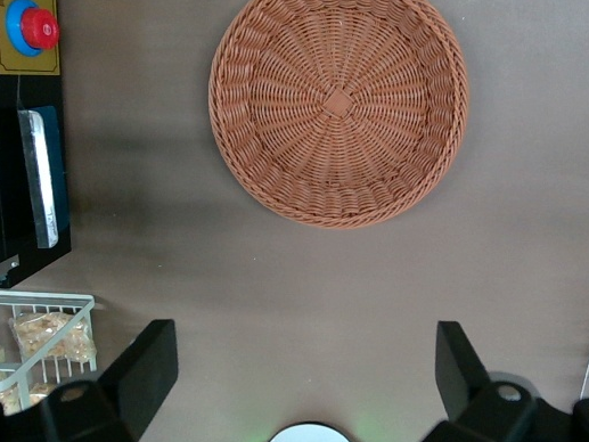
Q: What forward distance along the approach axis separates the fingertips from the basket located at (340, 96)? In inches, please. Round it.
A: 15 inches
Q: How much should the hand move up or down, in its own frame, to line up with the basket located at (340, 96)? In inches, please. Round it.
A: up by 4 inches
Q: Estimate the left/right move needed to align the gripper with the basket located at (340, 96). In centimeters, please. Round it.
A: right by 1 centimeter
